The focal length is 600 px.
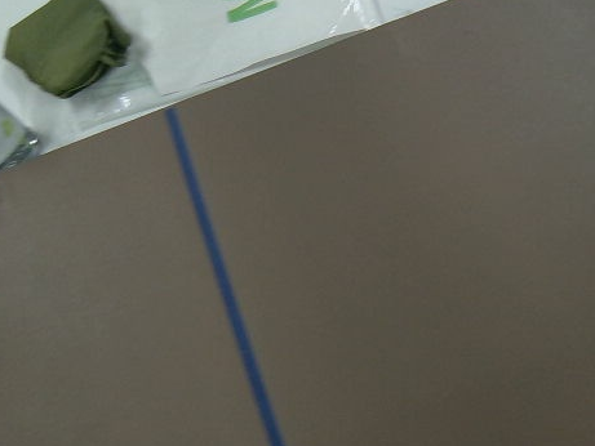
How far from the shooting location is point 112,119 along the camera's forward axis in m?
0.661

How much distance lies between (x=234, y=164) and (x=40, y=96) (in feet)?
1.002

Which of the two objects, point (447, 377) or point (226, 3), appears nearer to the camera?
point (447, 377)

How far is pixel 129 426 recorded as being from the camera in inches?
17.37

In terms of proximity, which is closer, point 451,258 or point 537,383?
point 537,383

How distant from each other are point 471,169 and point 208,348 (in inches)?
9.67

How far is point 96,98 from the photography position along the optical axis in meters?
0.675

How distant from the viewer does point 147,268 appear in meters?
0.488

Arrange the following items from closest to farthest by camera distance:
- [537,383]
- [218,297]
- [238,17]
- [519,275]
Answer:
1. [537,383]
2. [519,275]
3. [218,297]
4. [238,17]

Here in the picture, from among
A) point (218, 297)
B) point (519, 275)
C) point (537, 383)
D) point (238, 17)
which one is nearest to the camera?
point (537, 383)

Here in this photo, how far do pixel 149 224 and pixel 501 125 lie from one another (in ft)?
0.973

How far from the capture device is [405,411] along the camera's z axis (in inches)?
16.00

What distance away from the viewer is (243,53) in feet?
2.189

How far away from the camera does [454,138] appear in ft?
1.573

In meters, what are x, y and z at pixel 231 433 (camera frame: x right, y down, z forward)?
(-0.047, 0.151, 0.424)

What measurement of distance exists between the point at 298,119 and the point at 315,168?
0.163 ft

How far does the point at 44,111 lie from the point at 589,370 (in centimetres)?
59.5

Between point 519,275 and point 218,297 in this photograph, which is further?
point 218,297

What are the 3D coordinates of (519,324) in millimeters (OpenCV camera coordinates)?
(157, 72, 413)

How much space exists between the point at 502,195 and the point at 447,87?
10.8cm

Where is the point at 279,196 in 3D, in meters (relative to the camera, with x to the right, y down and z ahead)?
(-0.014, -0.021, 0.490)

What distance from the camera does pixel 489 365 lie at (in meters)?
0.407

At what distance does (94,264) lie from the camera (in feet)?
1.633
